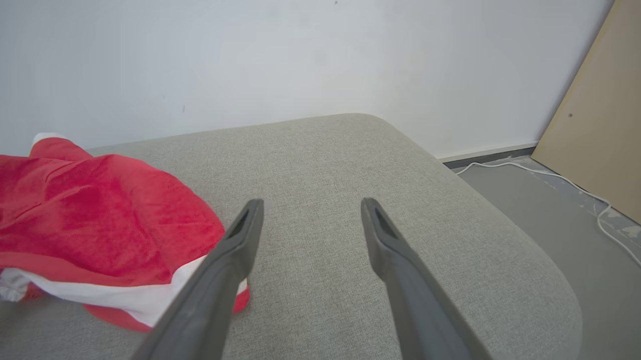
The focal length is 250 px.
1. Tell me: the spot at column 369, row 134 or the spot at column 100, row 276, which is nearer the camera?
The spot at column 100, row 276.
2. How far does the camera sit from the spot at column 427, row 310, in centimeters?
6 cm.
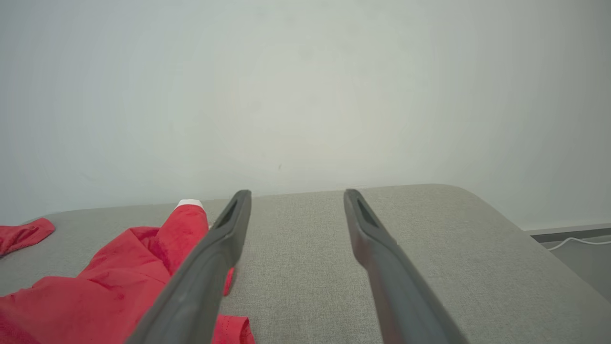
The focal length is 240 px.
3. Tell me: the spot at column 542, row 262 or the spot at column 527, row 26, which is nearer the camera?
The spot at column 542, row 262.
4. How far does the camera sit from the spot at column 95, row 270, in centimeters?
28 cm.
